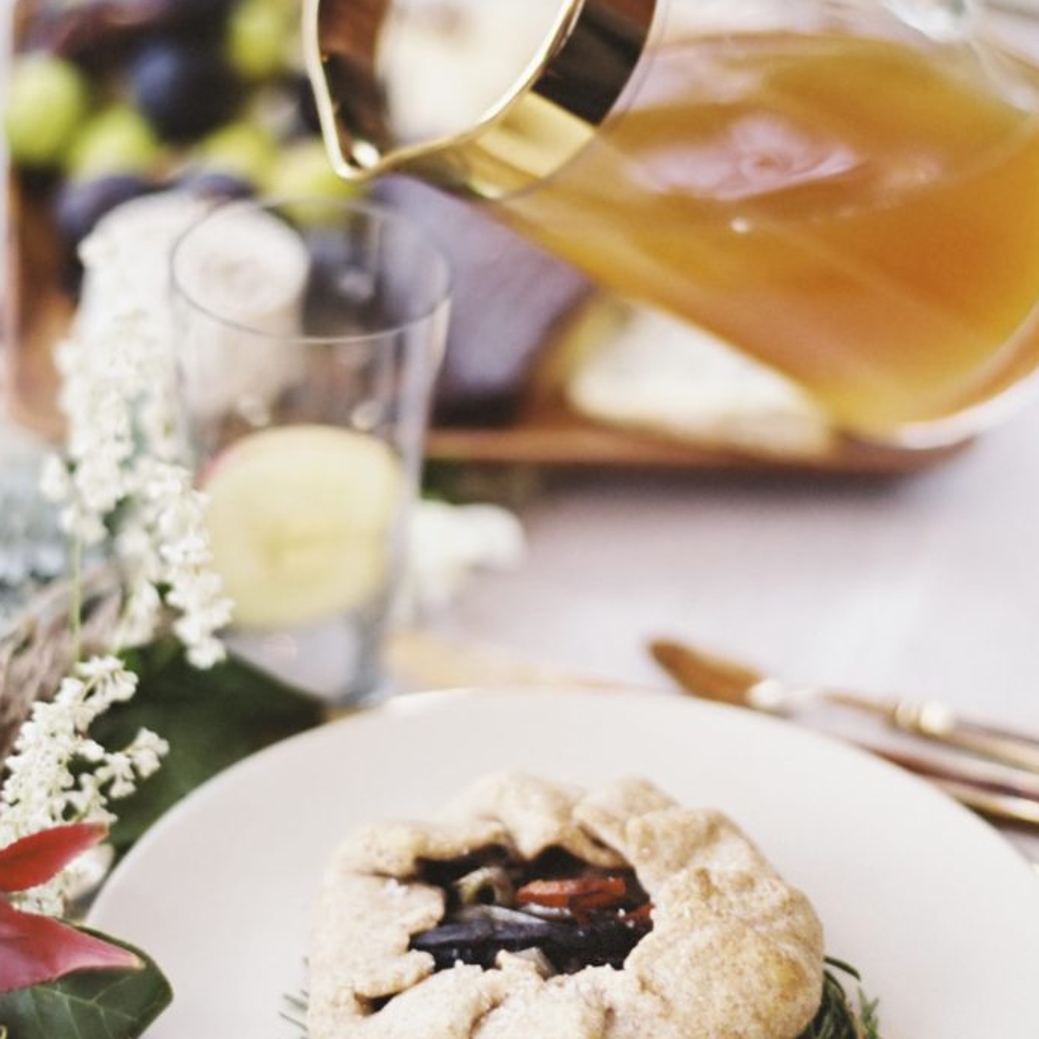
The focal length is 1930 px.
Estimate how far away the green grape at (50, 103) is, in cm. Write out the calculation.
Endpoints: (44, 52), (44, 167)
Real size ≈ 6.9 cm
Size in pixels = 167 − 52 = 115 px
Distance = focal length × real size / size in pixels = 1930 × 6.9 / 115 = 115.8 cm
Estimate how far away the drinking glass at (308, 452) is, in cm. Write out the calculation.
Endpoints: (330, 201), (327, 706)
Real size ≈ 22.2 cm
Size in pixels = √((330 − 327)² + (706 − 201)²) = 505 px
Distance = focal length × real size / size in pixels = 1930 × 22.2 / 505 = 84.8 cm
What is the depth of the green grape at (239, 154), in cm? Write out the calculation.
Endpoints: (194, 150), (269, 175)
Real size ≈ 4.7 cm
Size in pixels = √((269 − 194)² + (175 − 150)²) = 79 px
Distance = focal length × real size / size in pixels = 1930 × 4.7 / 79 = 114.8 cm
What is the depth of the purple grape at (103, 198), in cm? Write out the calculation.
Endpoints: (63, 237), (152, 177)
Real size ≈ 6.0 cm
Size in pixels = √((152 − 63)² + (237 − 177)²) = 107 px
Distance = focal length × real size / size in pixels = 1930 × 6.0 / 107 = 108.2 cm
